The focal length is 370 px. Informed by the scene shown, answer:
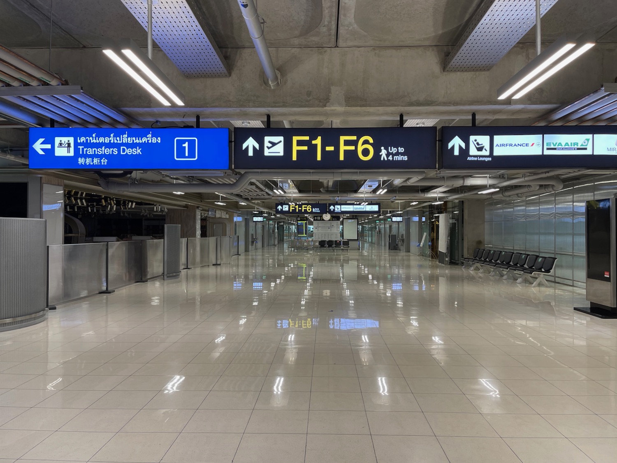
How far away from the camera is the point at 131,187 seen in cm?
1053

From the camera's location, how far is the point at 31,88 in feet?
14.0

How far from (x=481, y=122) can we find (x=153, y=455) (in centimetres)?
844

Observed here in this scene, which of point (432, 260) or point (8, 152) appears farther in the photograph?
point (432, 260)

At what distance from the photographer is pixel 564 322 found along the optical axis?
7059mm

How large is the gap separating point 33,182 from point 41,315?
4.67 meters

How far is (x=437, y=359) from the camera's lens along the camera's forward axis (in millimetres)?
4957

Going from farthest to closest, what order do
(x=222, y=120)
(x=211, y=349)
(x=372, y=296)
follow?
(x=372, y=296) > (x=222, y=120) > (x=211, y=349)

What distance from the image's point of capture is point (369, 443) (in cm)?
295

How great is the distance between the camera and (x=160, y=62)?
5.59 meters

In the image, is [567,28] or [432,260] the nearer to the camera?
[567,28]

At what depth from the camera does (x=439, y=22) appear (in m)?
4.77

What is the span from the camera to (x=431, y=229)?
81.0ft

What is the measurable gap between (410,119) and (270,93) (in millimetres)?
2525

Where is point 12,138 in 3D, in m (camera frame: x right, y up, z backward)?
(-6.99, 2.20, -8.66)

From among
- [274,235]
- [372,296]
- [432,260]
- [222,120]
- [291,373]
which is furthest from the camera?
[274,235]

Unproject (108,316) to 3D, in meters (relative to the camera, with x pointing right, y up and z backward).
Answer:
(-4.11, -1.74, -7.54)

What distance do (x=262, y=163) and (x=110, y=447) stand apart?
11.7ft

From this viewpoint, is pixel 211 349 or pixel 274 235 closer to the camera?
pixel 211 349

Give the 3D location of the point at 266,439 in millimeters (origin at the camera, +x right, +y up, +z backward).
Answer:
(-342, -1701, -3000)

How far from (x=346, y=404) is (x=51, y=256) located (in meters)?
7.95

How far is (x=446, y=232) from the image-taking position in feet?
66.3

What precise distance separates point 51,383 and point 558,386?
224 inches
